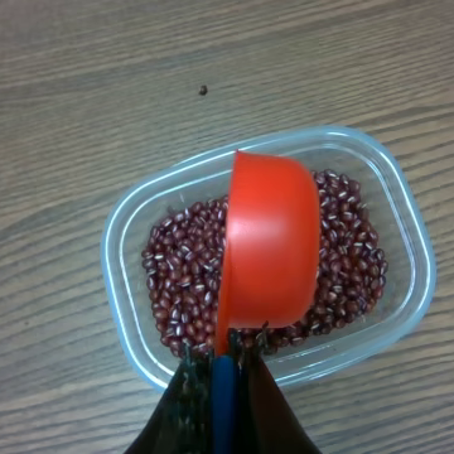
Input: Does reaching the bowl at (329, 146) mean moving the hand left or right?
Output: Going by the photo, right.
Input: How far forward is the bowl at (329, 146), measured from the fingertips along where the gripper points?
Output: 0.143 meters more.
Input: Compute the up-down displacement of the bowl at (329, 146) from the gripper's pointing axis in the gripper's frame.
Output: About 0.019 meters up.
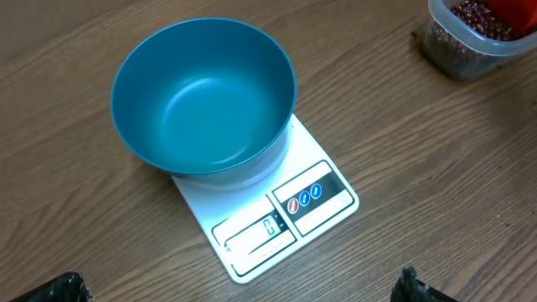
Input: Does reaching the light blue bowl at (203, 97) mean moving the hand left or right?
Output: Going by the photo, left.
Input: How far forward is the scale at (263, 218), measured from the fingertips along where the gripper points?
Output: 0.203 meters more.
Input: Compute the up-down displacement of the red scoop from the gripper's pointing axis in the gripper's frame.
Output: About 0.080 meters up.
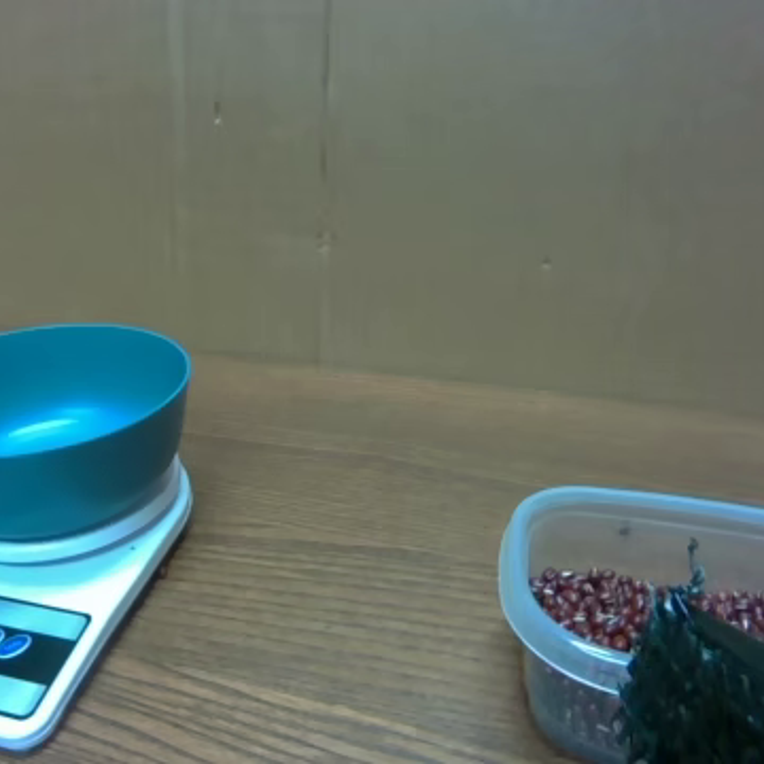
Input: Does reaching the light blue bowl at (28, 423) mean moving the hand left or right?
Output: Going by the photo, left.
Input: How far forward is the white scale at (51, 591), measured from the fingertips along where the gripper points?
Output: 0.195 meters more.
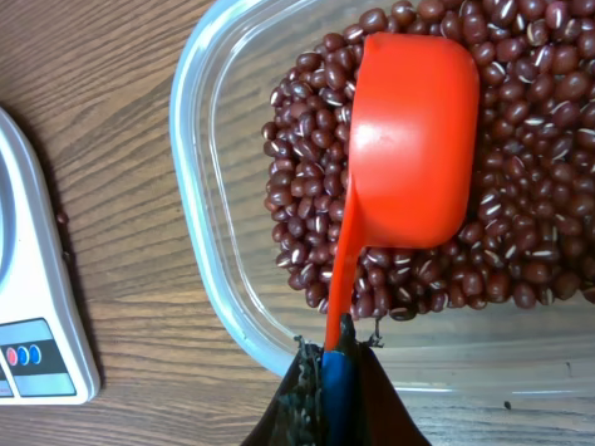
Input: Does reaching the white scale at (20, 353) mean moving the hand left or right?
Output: Going by the photo, left.
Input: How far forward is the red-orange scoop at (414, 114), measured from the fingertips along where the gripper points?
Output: 0.028 meters more.
